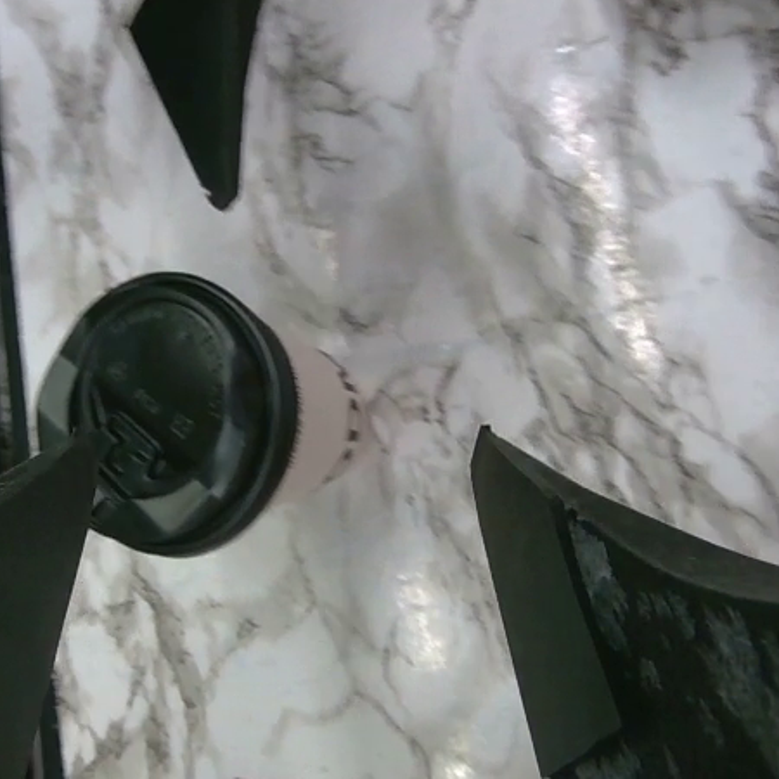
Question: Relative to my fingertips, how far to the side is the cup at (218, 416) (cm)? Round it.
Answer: 2 cm to the left

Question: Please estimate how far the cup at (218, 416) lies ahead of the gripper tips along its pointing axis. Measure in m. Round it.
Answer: approximately 0.03 m

